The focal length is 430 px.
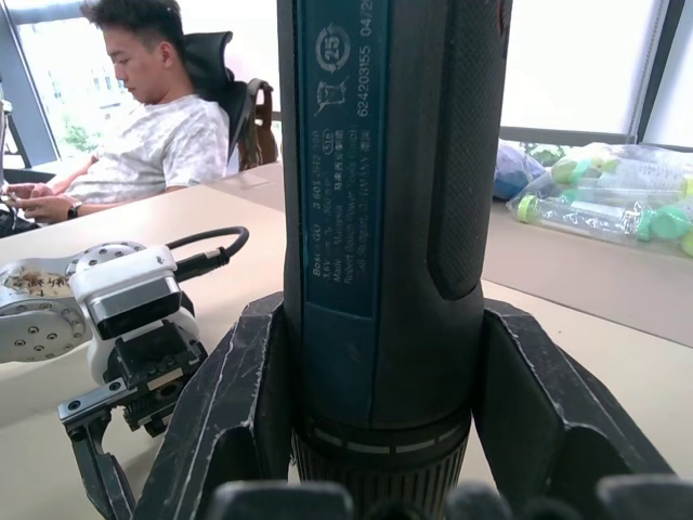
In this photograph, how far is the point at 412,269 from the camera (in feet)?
0.208

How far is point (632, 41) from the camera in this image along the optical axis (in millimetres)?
768

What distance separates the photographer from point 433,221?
62mm

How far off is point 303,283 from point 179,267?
185mm

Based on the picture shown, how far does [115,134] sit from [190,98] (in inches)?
9.20

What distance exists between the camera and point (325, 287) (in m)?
0.067

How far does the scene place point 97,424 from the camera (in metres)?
0.203

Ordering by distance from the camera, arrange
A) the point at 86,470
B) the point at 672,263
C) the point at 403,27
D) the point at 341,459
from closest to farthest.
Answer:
1. the point at 403,27
2. the point at 341,459
3. the point at 86,470
4. the point at 672,263

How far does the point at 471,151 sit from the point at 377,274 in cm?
2.3

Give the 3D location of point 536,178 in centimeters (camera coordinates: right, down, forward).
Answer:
(26.5, -10.9, 58.9)

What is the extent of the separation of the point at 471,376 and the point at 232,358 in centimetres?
4.3

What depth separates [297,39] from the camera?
2.38 inches

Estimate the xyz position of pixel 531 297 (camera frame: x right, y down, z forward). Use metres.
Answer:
(0.166, 0.037, 0.380)

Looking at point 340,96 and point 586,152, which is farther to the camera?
point 586,152

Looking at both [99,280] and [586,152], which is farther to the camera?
[586,152]

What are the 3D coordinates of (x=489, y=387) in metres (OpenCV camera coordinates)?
(0.026, 0.024, 0.077)

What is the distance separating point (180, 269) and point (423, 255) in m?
0.200

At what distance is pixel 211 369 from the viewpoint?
0.065 meters

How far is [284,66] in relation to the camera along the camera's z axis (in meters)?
0.064

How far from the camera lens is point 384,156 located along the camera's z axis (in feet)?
0.197

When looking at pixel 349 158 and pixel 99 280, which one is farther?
pixel 99 280

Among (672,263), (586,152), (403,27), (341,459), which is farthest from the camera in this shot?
(586,152)

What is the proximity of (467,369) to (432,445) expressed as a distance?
1.5 cm
